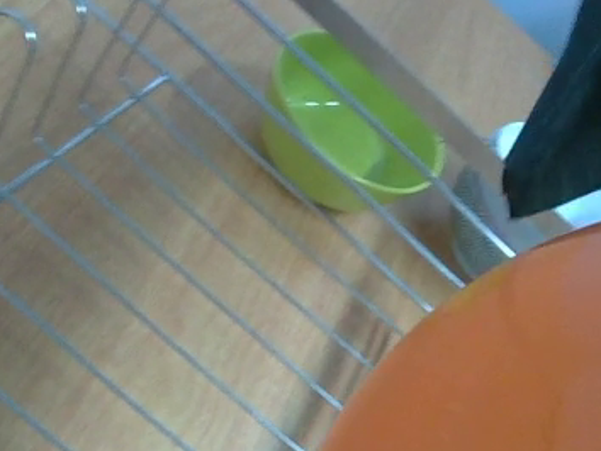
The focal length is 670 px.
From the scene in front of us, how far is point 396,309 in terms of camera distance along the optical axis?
38.1cm

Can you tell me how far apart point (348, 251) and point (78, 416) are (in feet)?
0.601

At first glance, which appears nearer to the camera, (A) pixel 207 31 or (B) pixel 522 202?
(B) pixel 522 202

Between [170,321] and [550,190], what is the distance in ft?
0.637

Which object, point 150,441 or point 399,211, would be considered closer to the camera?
point 150,441

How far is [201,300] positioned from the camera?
0.314 meters

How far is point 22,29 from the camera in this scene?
334 mm

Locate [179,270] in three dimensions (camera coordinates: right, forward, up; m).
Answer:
(-0.057, 0.315, -0.022)

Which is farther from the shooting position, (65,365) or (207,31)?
(207,31)

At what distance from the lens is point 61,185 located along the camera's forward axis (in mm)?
308

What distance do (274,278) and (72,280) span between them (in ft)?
0.341

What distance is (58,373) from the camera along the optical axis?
260mm

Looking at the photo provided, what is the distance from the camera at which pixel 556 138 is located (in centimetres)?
14.7

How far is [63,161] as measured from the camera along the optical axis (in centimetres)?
31.5

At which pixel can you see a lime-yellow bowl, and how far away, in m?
(350,143), 0.428 m

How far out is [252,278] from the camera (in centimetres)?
33.8

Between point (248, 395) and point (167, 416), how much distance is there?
41 millimetres

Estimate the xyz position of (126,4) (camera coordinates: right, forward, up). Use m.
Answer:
(-0.101, 0.395, 0.128)
